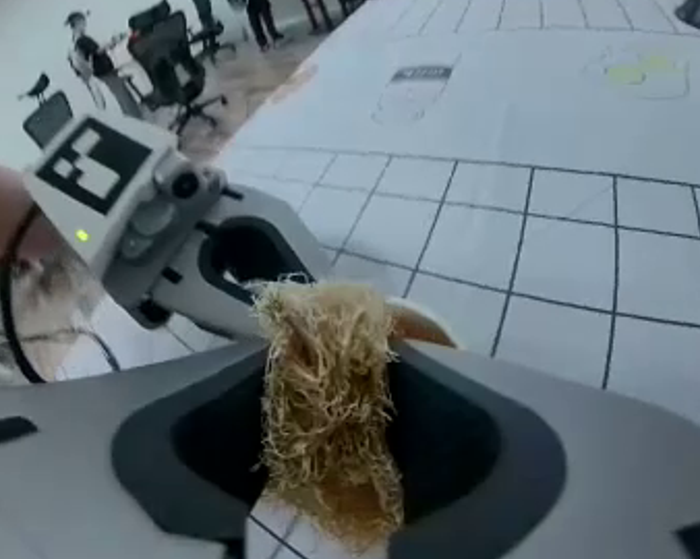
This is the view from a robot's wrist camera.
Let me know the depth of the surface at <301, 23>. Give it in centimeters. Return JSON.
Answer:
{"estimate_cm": 318.7}
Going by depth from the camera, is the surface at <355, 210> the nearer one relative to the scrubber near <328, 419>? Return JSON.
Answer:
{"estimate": false}
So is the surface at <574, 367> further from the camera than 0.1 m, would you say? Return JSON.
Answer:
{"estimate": true}
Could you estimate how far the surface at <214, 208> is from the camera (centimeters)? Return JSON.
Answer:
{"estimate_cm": 18.8}
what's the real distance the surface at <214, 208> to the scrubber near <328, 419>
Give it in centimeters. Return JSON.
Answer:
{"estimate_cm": 15.1}
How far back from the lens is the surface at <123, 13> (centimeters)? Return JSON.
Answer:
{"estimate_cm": 272.8}
